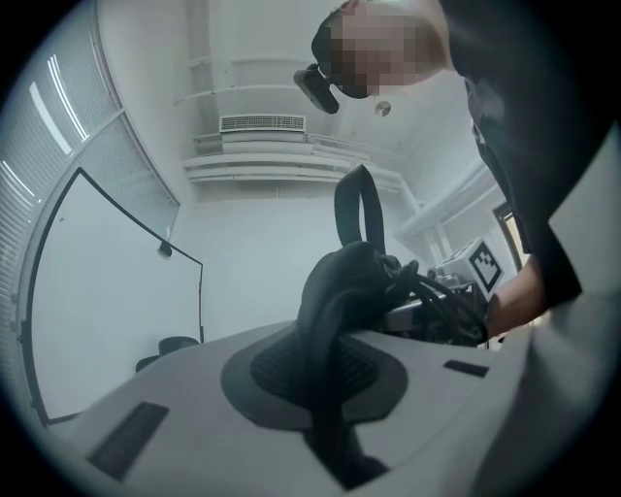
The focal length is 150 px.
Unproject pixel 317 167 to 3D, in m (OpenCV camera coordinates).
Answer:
(0.099, -1.049, 1.751)

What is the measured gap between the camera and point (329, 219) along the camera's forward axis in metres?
1.892

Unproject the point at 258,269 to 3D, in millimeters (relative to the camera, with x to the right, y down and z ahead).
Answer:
(-540, 220, 1478)

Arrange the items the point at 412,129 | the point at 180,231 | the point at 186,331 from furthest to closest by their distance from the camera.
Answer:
the point at 412,129
the point at 180,231
the point at 186,331

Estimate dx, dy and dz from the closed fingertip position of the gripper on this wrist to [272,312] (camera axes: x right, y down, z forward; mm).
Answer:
(-378, 569, 1228)

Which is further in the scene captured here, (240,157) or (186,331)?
(240,157)

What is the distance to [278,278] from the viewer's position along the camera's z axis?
148.4 cm

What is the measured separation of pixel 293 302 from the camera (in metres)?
1.412

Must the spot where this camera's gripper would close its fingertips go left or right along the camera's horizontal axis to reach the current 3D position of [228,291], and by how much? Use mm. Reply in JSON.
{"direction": "left", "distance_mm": 827}

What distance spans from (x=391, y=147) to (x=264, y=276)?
2684 millimetres

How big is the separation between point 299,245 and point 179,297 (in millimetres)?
1247

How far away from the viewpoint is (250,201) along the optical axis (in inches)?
70.64

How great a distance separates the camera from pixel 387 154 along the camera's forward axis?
1.854 meters

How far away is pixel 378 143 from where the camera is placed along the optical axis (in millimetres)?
1881

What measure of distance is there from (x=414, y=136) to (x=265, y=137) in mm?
2259

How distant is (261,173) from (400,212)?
225.0 cm

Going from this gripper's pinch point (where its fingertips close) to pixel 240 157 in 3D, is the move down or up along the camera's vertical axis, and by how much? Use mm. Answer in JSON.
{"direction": "up", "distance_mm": 1038}

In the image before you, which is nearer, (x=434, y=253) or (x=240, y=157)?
(x=240, y=157)

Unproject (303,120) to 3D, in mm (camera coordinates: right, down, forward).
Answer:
(-72, -1340, 1250)

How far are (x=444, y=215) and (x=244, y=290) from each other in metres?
2.526

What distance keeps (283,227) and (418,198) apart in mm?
2103

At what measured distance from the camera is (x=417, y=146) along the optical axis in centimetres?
175.4

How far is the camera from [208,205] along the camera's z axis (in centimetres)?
166.2

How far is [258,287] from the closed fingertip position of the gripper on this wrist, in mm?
1442

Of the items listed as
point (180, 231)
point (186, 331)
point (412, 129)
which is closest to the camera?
point (186, 331)

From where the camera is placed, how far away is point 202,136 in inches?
51.99

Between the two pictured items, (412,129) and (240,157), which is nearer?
(240,157)
